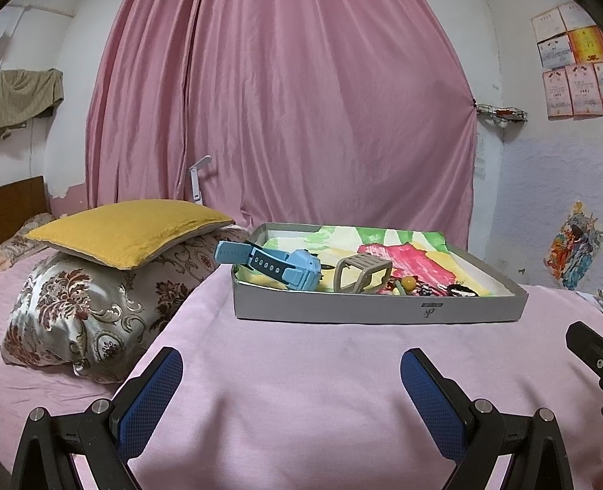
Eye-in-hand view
<question>Compare the floral pillow at x=78, y=311 with the beige watch at x=362, y=272: which one is closer to the camera?</question>
<answer>The beige watch.</answer>
<question>Depth reading at the pink curtain at x=283, y=106?</question>
<answer>Around 1226 mm.</answer>
<question>hey which is further back, the yellow cushion at x=124, y=230 or the light blue watch at x=275, y=266</question>
<answer>The yellow cushion.</answer>
<question>Estimate, in the real 3D scene, the distance from the floral pillow at x=78, y=311 to the light blue watch at x=275, y=266.</question>
<answer>Around 385 mm.</answer>
<question>how far away is the shallow grey box at x=377, y=309 from the camera in this shot</question>
<answer>Around 220 mm.</answer>
<question>How far back from the lens is the spot at x=213, y=156?</question>
<answer>Around 1357 mm.</answer>
